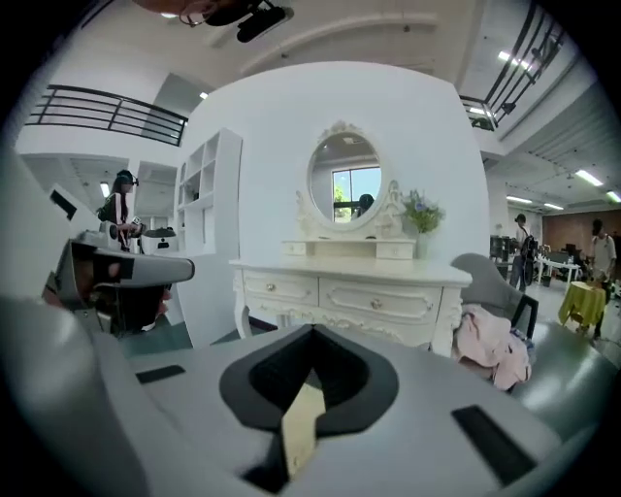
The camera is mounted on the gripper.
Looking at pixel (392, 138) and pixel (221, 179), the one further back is pixel (221, 179).
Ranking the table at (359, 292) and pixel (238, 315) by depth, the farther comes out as pixel (238, 315).
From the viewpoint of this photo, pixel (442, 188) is 60.0 centimeters away.
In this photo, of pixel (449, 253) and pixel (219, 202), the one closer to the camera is pixel (449, 253).
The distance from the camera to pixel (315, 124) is 83.1 centimeters.
